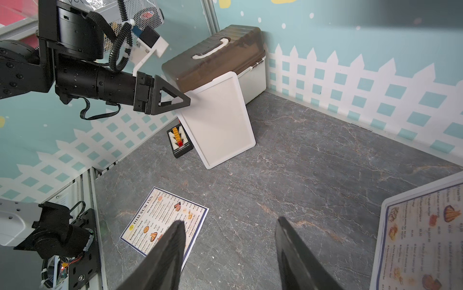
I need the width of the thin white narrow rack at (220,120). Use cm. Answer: 16.4 cm
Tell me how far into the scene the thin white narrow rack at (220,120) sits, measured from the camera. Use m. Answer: 0.425 m
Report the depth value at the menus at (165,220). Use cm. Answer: 43.0 cm
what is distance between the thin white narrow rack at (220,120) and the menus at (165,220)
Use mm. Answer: 287 mm
